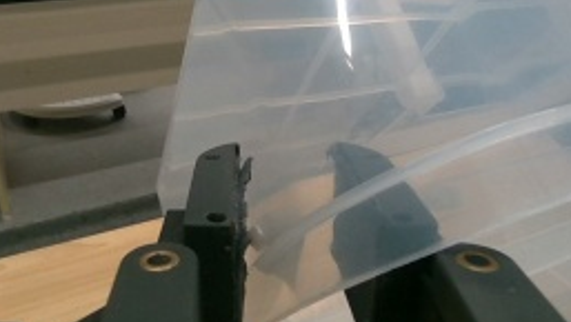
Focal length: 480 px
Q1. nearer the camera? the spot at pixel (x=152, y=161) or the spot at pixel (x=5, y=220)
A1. The spot at pixel (x=5, y=220)

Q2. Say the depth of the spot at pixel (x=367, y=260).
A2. 0.08 meters

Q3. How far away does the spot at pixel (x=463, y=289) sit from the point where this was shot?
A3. 0.07 meters

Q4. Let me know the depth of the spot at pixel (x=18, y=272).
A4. 0.38 meters

